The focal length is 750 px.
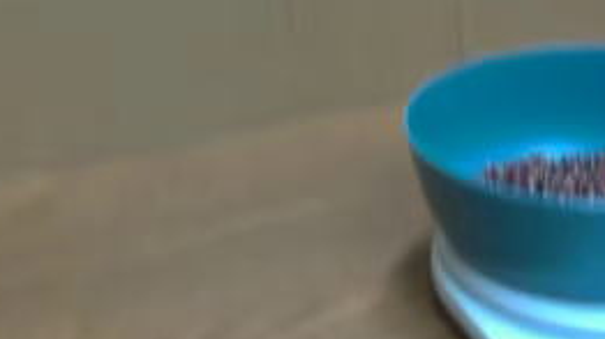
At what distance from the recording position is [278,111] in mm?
647

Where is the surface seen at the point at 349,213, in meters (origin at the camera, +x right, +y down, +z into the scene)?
(0.029, 0.029, 0.505)

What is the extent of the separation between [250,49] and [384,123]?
4.88 inches

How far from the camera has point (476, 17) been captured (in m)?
0.67

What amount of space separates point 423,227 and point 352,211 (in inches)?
1.95

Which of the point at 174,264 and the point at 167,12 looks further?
the point at 167,12

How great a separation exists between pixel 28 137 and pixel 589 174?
16.32 inches

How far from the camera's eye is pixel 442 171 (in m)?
0.34

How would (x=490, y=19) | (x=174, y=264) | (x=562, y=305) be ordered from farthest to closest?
(x=490, y=19) > (x=174, y=264) > (x=562, y=305)

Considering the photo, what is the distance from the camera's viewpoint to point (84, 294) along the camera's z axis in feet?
1.47

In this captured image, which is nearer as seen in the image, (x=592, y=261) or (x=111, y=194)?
(x=592, y=261)

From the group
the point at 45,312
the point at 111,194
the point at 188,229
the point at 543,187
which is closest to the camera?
the point at 543,187

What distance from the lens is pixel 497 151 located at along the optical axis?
0.45 m

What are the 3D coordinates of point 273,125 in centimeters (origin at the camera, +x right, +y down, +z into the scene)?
(-2.6, -3.7, 64.0)

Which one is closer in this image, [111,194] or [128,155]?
[111,194]

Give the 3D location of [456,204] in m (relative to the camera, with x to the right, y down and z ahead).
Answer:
(0.066, 0.015, 0.343)

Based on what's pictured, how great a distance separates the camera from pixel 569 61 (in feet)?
1.44

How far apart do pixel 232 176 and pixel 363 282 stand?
0.549ft

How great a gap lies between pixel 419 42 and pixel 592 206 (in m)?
0.38

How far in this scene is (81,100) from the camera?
596 millimetres

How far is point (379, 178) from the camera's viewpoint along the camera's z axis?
1.779ft

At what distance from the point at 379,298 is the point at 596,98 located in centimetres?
16.3

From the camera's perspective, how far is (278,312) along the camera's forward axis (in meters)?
0.42
